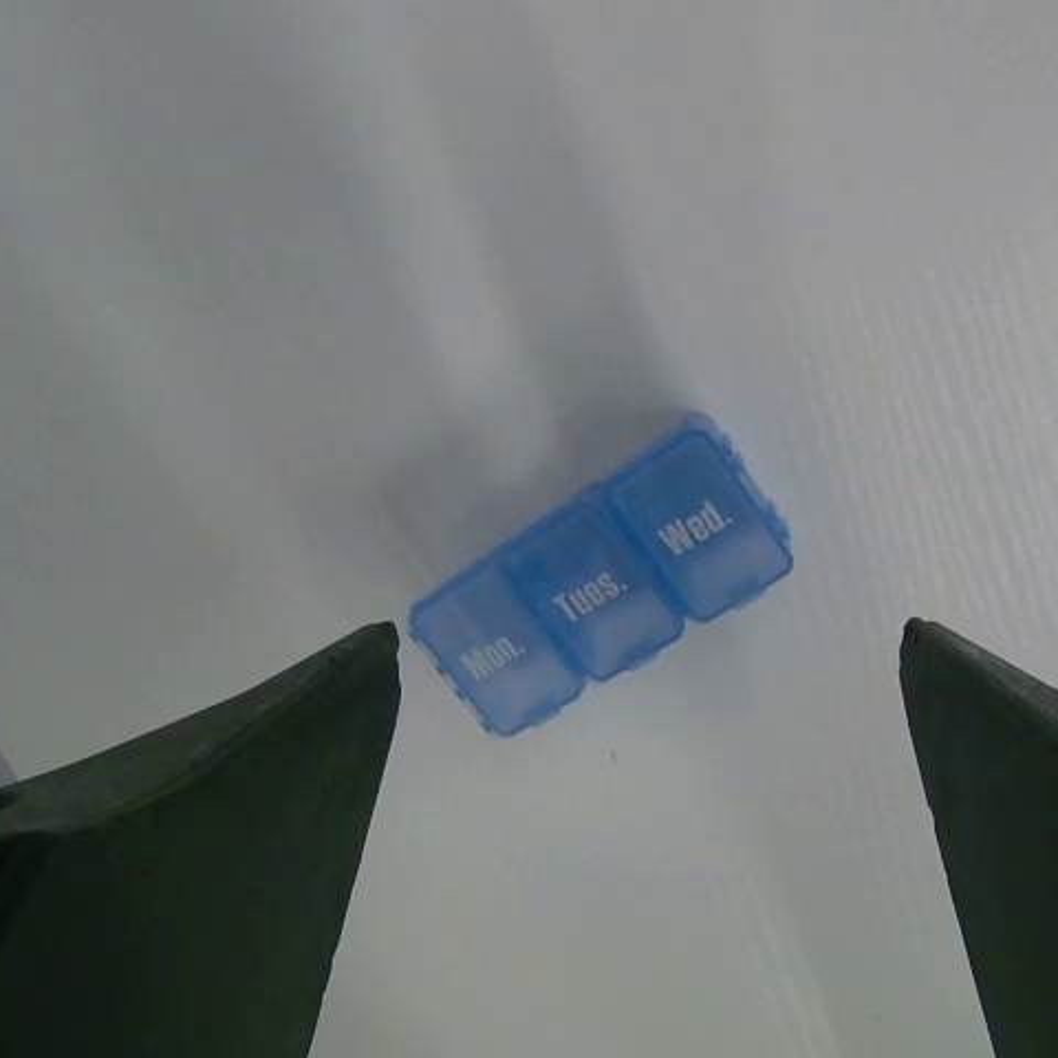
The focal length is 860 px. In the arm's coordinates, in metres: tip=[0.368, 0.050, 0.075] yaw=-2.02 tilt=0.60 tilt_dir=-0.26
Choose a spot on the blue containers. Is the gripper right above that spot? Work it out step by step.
Blue containers: pixel (602, 578)
Spot straight below the gripper: (675, 565)
Offset right in the picture ≈ -0.016 m
Offset up in the picture ≈ -0.004 m
Picture right, in the arm's axes = (cos(yaw), sin(yaw)) = (cos(-2.02), sin(-2.02)) = (-0.434, -0.901)
Picture up, in the arm's axes = (-sin(yaw), cos(yaw)) = (0.901, -0.434)
Move = offset right · picture right + offset up · picture up = -0.016 · (-0.434, -0.901) + (-0.004) · (0.901, -0.434) = (0.003, 0.016) m
Goal = tip + move = (0.368, 0.050) + (0.003, 0.016) = (0.371, 0.066) m
Distance to move = √(0.003² + 0.016²) = 0.016 m
Lined up (within 0.02 m)? 0.016 < 0.02, so yes
